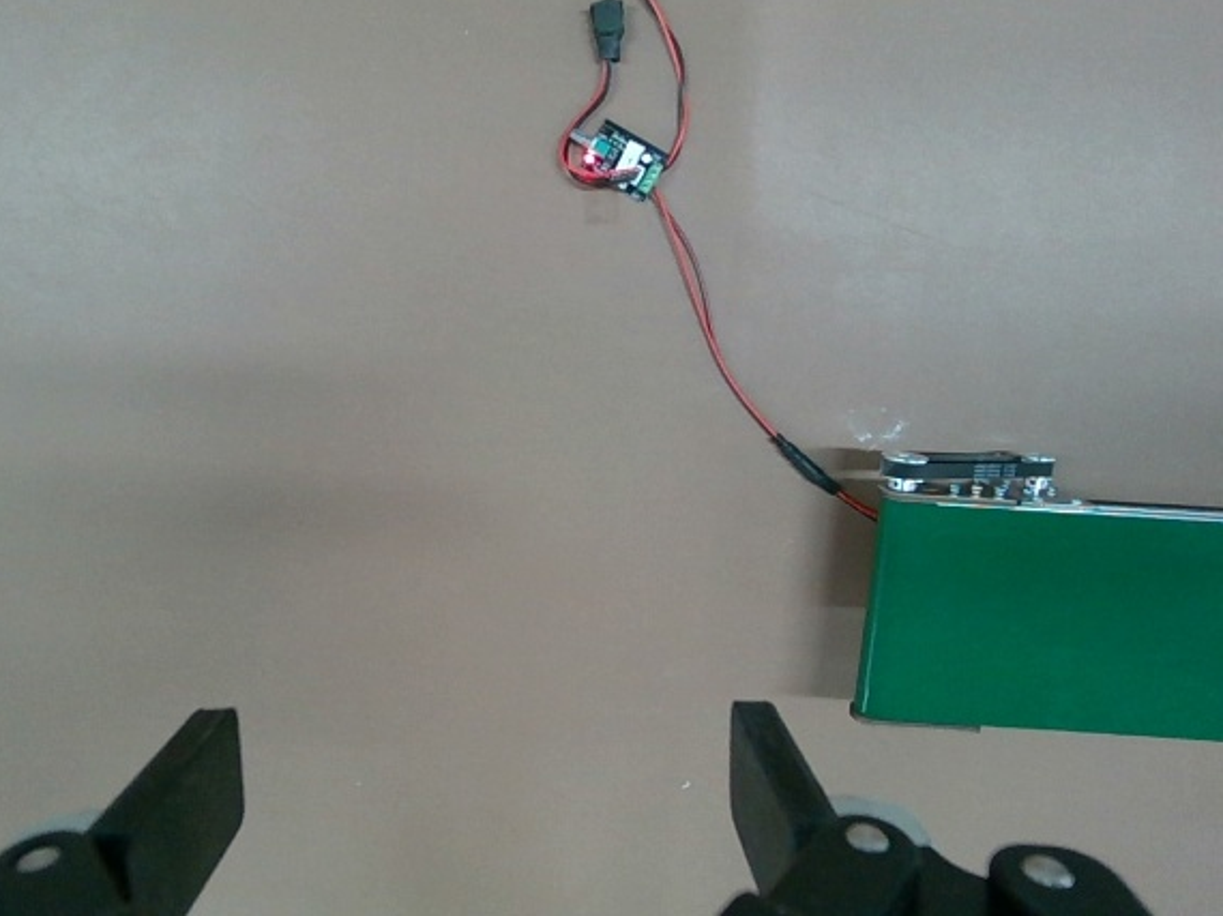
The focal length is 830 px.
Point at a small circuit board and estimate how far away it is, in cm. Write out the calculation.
Pixel: (614, 153)
Opposite edges: (591, 140), (658, 180)
Size in pixels = √((658 - 591)² + (180 - 140)²) = 78 px
Real size ≈ 5.1 cm
Distance = focal length × real size / size in pixels = 830 × 5.1 / 78 = 54.3 cm
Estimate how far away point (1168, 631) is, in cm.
52.6
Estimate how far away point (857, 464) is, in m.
0.587
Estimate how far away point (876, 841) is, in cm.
10.3
